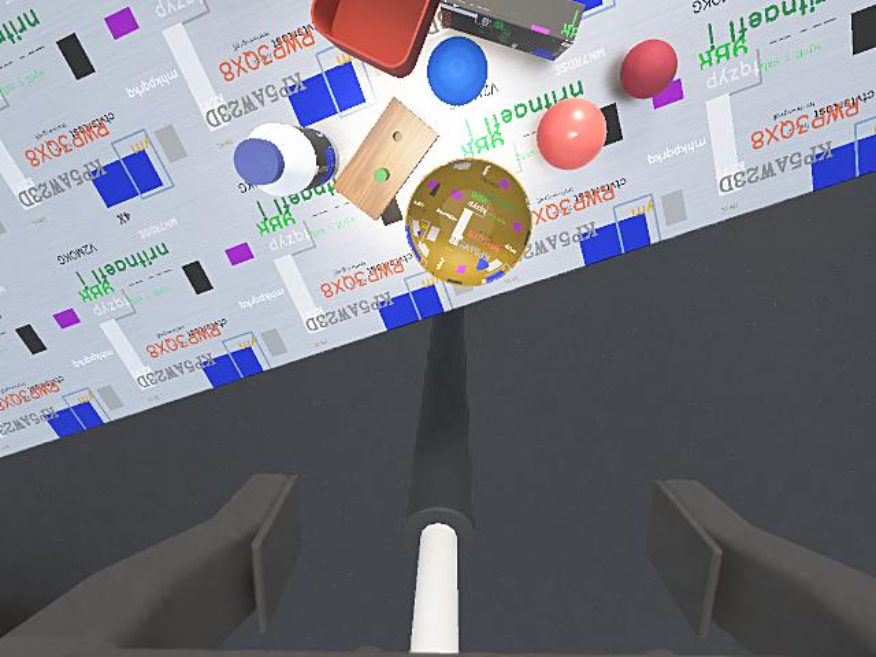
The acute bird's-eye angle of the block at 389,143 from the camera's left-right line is 52°.
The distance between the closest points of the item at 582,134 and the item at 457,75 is 5 cm.
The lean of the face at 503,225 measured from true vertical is 54°.
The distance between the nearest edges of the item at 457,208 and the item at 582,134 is 3 cm.
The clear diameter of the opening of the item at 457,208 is 11 cm.
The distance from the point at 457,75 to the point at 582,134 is 11 cm.
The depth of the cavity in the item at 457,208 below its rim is 4 cm.
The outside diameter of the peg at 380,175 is 1 cm.
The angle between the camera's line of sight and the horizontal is 69°.
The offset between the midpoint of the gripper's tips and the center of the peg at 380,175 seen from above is 9 cm.
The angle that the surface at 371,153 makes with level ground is 0°.
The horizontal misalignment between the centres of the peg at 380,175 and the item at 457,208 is 9 cm.
